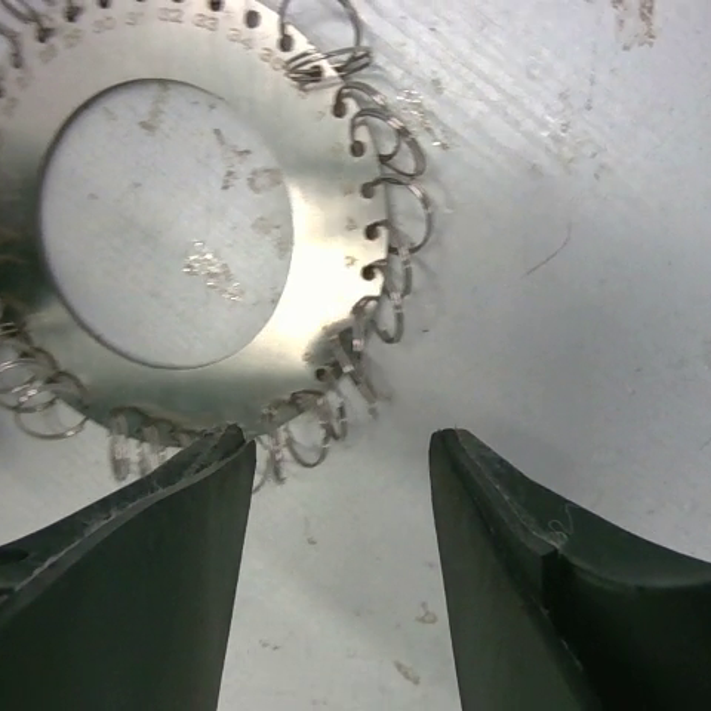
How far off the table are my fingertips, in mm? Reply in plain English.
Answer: The tool tip's height over the table is 47 mm.
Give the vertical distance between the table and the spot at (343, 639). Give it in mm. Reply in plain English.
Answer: Measured up from the table, the spot at (343, 639) is at 0 mm.
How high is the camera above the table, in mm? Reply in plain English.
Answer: The camera is 184 mm above the table.
